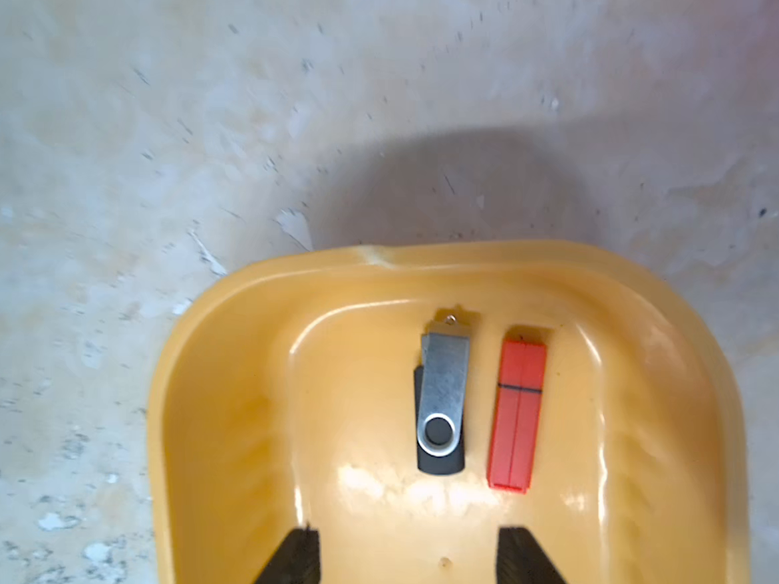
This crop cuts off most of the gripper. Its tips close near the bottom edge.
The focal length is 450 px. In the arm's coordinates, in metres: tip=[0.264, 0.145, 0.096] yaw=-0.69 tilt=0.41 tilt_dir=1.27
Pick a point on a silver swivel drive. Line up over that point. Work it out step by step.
Silver swivel drive: pixel (442, 399)
Spot straight below the gripper: (425, 423)
Gap right in the picture ~ 0.007 m
Gap up in the picture ~ 0.009 m
Picture right, in the arm's axes = (cos(yaw), sin(yaw)) = (cos(-0.69), sin(-0.69)) = (0.771, -0.637)
Picture up, in the arm's axes = (-sin(yaw), cos(yaw)) = (0.637, 0.771)
Move = gap right * picture right + gap up * picture up = 0.007 * (0.771, -0.637) + 0.009 * (0.637, 0.771) = (0.011, 0.002) m
New position = tip + move = (0.264, 0.145) + (0.011, 0.002) = (0.275, 0.147) m
Length of the move = sqrt(0.011**2 + 0.002**2) = 0.011 m
Already lined up (within 0.02 m)? 0.011 < 0.02, so yes
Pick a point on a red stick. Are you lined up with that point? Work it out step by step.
Red stick: pixel (518, 416)
Spot straight below the gripper: (425, 423)
Gap right in the picture ~ 0.035 m
Gap up in the picture ~ 0.004 m
Picture right, in the arm's axes = (cos(yaw), sin(yaw)) = (cos(-0.69), sin(-0.69)) = (0.771, -0.637)
Picture up, in the arm's axes = (-sin(yaw), cos(yaw)) = (0.637, 0.771)
Move = gap right * picture right + gap up * picture up = 0.035 * (0.771, -0.637) + 0.004 * (0.637, 0.771) = (0.030, -0.019) m
New position = tip + move = (0.264, 0.145) + (0.030, -0.019) = (0.294, 0.126) m
Length of the move = sqrt(0.030**2 + (-0.019)**2) = 0.036 m
Lined up (within 0.02 m)? 0.036 >= 0.02, so no
